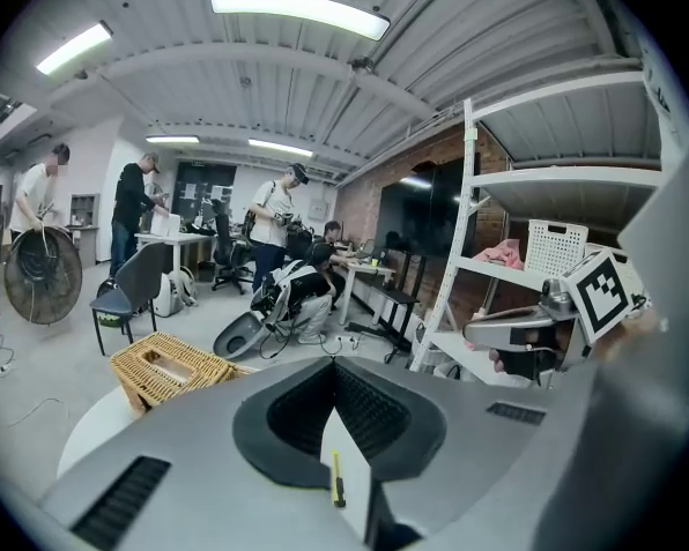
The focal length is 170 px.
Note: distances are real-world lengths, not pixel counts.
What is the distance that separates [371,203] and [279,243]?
2.00 metres

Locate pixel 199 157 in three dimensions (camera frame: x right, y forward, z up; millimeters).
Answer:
(-3555, 3000, 2958)

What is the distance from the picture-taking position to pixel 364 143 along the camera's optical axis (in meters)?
2.86

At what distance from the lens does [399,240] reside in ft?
5.19

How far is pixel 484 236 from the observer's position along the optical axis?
123.3 centimetres

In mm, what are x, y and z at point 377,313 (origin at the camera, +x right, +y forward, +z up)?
(438, 2274, -506)

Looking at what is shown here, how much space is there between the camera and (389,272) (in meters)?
2.07

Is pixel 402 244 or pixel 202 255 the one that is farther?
pixel 202 255

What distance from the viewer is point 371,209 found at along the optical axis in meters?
2.98

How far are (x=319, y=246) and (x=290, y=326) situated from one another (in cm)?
76.8

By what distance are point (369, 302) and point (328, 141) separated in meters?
3.18

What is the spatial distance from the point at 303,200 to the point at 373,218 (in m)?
2.64

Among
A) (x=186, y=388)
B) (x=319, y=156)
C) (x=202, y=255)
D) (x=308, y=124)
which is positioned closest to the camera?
(x=186, y=388)

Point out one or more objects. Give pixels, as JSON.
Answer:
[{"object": "knife", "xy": [338, 482]}]

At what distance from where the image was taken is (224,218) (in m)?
1.91

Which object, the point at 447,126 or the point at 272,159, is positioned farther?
the point at 272,159

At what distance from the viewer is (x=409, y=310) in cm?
155.1

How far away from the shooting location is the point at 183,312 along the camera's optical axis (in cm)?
139.3
